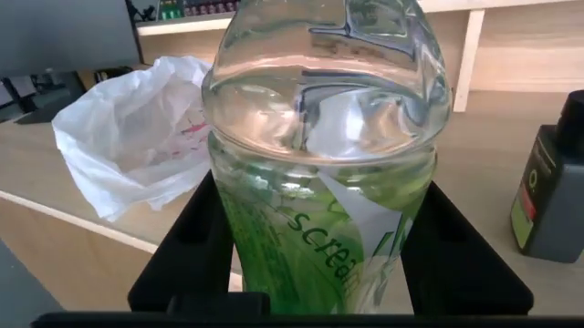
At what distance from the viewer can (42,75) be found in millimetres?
805

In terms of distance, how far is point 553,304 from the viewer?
0.763 feet

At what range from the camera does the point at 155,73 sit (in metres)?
0.499

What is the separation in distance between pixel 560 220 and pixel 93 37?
938 mm

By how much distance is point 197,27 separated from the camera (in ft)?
2.182

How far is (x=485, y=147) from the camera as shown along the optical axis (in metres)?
0.414

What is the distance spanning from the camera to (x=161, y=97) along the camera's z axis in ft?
1.741

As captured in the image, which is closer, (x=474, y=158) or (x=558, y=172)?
(x=558, y=172)

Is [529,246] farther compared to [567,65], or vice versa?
[567,65]

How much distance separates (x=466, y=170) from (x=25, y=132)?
981mm

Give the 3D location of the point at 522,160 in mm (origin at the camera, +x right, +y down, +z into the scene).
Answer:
(297, -5, 380)

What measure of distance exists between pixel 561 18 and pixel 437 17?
176mm

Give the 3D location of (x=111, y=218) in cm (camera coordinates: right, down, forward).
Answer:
(-18.8, 5.6, 31.1)

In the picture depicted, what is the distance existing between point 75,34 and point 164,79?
0.435 m

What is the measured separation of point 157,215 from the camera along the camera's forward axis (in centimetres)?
38.8

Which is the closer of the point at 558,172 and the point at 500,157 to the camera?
the point at 558,172

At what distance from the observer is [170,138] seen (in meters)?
0.564

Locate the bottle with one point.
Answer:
(328, 182)

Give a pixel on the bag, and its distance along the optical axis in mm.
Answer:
(136, 128), 492 mm
